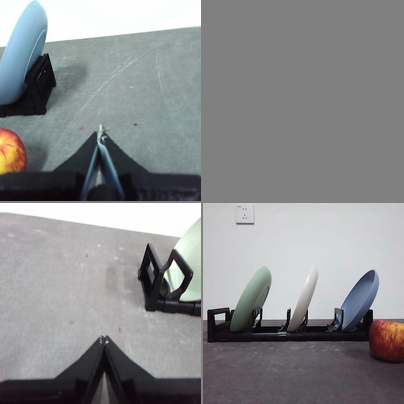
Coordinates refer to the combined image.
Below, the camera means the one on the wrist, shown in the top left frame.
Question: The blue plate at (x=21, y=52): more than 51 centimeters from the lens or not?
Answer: no

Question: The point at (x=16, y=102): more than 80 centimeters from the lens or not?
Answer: no

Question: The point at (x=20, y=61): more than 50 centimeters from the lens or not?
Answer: no

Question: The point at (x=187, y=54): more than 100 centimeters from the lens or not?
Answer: no

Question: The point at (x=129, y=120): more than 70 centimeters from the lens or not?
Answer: no

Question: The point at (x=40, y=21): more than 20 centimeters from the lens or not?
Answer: yes

